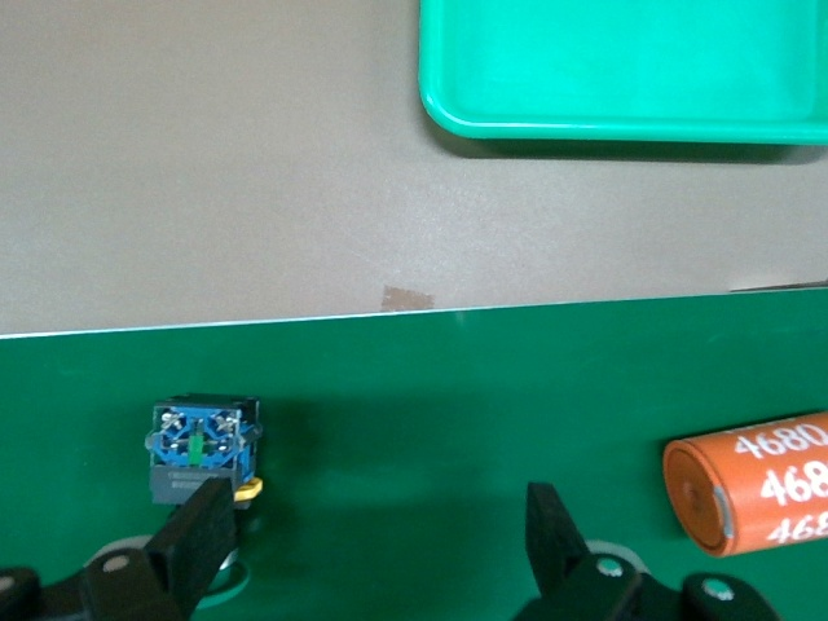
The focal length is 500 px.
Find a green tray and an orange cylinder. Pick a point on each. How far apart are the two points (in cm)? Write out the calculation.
Green tray: pixel (634, 70), depth: about 29.0 cm
Orange cylinder: pixel (745, 485), depth: about 18.7 cm
Gap across the image: about 20.7 cm
Depth gap = 29.0 - 18.7 = 10.3 cm
Total distance = sqrt(gap across the image^2 + depth gap^2) = sqrt(20.7^2 + 10.3^2) = 23.1 cm
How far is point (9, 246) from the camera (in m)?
0.284
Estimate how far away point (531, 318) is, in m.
0.217
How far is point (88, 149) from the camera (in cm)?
28.5
